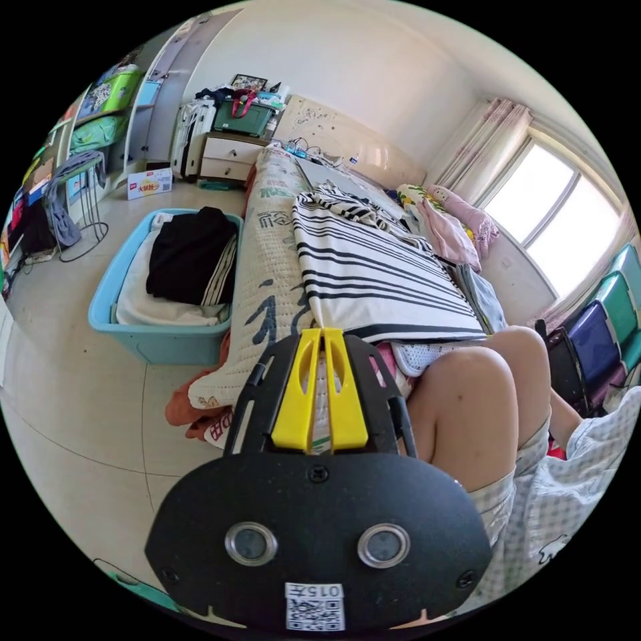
Operator: distance camera the blue bin at <161, 334>
Answer in inches.
Robot: 11.5 inches
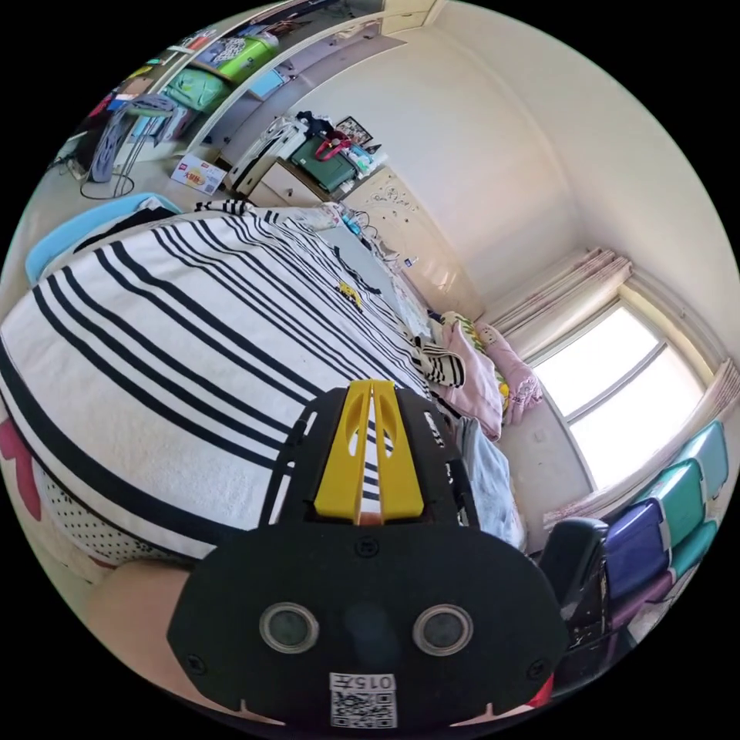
Operator: distance camera pixel <520, 519>
Answer in inches.
Robot: 40.3 inches
